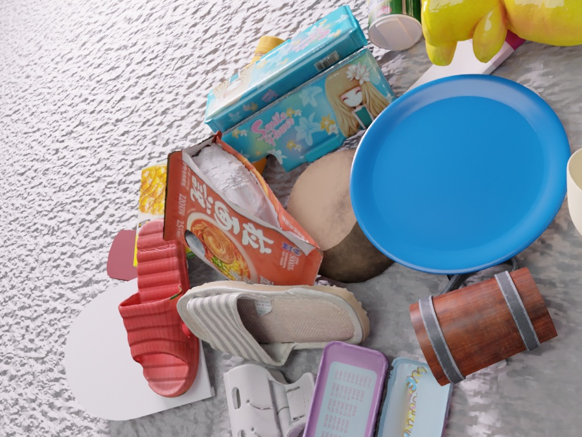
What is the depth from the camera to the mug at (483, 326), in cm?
55.6
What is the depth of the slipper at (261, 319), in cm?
71.0
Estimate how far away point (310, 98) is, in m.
0.710
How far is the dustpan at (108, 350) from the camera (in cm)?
88.5
